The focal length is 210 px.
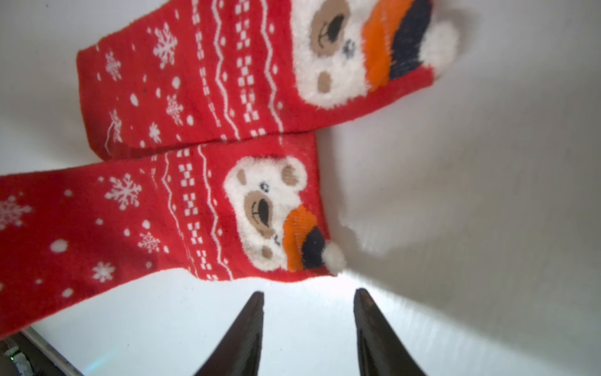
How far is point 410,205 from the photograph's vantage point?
0.095 metres

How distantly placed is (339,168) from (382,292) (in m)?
0.062

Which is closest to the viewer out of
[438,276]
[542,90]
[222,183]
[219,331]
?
[542,90]

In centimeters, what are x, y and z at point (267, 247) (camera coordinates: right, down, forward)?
(-1.9, 3.1, 11.3)

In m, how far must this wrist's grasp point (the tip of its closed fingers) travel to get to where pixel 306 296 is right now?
0.029

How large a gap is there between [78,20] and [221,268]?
0.655 ft

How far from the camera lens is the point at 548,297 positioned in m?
0.083

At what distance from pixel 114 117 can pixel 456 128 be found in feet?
0.669

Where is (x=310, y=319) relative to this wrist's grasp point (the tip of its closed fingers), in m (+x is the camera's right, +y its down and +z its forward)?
(0.005, 0.023, 0.029)

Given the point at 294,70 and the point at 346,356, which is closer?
the point at 294,70

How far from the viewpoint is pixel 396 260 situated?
101 mm

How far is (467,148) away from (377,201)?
0.041m

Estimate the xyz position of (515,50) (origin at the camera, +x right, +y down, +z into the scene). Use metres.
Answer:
(0.077, -0.045, 0.075)

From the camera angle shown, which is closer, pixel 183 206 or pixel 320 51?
pixel 320 51

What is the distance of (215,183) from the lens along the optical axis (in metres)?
0.120

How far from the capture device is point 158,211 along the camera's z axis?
0.140 metres

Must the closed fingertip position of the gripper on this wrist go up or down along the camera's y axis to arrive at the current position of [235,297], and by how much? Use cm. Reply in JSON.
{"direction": "down", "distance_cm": 2.0}

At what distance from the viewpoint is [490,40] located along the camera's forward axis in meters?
0.077

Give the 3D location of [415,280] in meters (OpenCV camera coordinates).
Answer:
(0.053, 0.042, 0.099)

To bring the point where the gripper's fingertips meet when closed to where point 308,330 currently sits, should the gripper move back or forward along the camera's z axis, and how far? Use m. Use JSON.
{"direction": "forward", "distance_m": 0.031}

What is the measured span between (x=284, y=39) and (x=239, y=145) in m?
0.051

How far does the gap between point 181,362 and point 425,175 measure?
0.227 meters

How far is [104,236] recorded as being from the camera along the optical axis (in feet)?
0.506

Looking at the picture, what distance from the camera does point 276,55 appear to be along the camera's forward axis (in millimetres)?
94

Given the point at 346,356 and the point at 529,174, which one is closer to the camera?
the point at 529,174

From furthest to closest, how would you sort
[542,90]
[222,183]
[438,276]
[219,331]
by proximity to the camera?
[219,331] > [222,183] > [438,276] > [542,90]

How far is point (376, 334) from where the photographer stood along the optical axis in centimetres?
7.0
